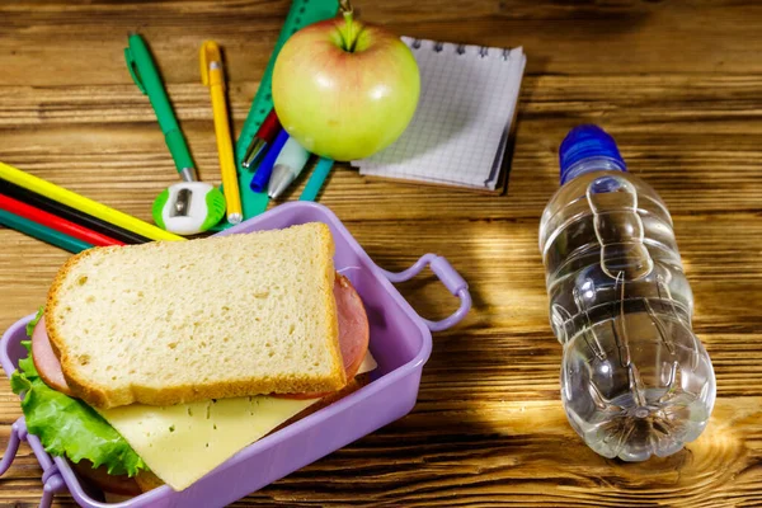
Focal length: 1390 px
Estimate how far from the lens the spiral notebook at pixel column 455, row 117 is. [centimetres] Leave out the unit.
74.8
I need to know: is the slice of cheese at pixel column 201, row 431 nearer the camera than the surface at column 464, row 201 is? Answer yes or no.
yes
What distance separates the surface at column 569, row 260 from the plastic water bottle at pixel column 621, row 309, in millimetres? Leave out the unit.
43
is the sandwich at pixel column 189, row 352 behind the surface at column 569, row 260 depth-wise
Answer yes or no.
no
